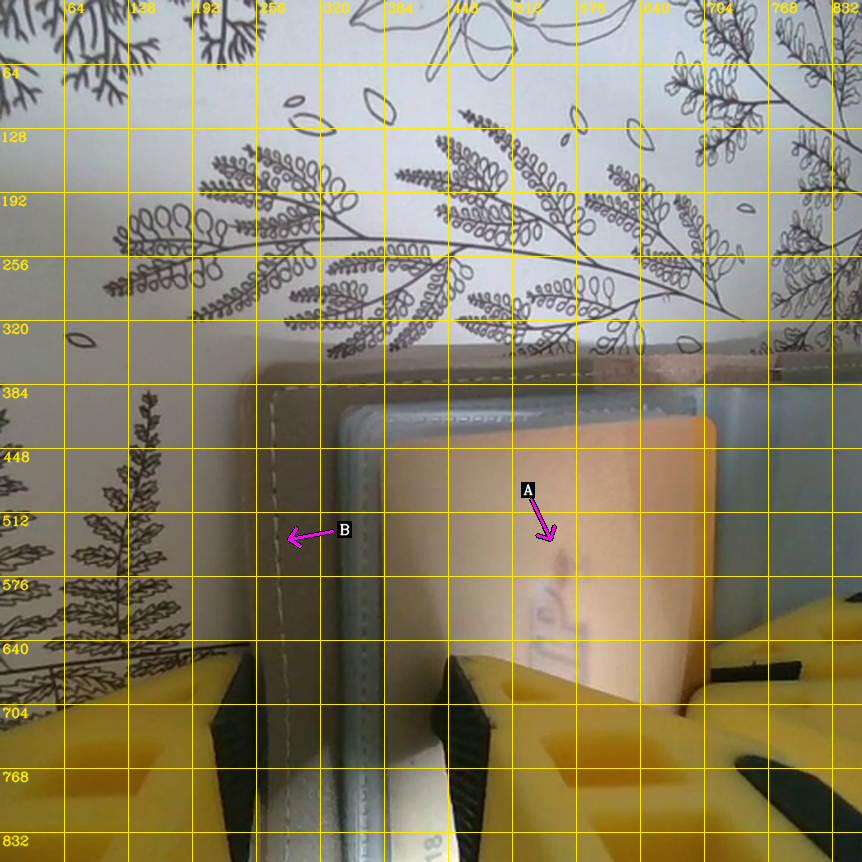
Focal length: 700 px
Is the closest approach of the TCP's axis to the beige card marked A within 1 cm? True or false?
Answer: False.
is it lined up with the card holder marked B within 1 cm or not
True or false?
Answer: False.
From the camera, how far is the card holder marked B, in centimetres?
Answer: Approximately 8.7 cm.
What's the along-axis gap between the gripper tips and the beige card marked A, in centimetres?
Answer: Approximately 1.4 cm.
